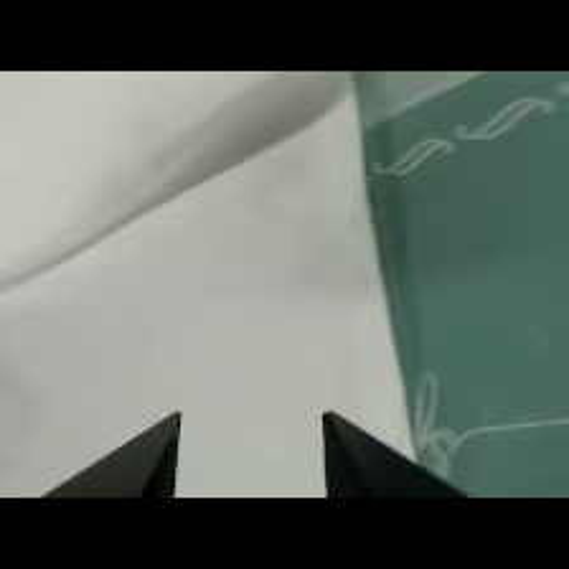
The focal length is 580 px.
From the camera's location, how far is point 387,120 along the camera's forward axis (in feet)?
0.809

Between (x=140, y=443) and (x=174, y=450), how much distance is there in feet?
0.061

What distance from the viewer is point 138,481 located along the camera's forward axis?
0.141 m

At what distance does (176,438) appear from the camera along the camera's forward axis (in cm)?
18.1

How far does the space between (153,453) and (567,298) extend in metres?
0.157

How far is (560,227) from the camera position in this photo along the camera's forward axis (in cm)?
20.9

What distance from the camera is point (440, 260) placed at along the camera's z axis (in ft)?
0.788

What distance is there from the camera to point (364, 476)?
0.152 metres

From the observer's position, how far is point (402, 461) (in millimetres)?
153

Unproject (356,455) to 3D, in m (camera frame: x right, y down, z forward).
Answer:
(0.030, 0.038, 0.158)

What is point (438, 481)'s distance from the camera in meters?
0.142

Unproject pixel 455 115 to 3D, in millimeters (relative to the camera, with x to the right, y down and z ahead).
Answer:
(82, -78, 228)

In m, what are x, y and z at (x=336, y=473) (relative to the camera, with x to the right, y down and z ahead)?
(0.027, 0.048, 0.178)

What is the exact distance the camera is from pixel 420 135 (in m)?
0.238
